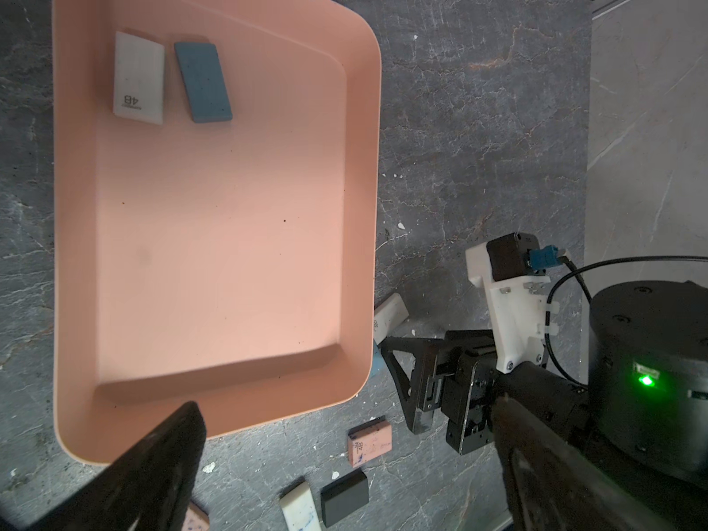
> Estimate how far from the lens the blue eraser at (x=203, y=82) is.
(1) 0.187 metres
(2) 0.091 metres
1
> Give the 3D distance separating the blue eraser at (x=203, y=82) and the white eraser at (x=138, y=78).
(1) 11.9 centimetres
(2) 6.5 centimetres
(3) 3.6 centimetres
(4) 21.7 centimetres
3
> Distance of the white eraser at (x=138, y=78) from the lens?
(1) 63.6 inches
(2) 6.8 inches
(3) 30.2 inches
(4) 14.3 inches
2
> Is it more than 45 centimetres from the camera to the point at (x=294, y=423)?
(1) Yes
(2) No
2
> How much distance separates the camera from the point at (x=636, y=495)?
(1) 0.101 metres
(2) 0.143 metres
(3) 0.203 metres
2
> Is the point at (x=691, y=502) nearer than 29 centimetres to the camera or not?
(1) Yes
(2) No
1
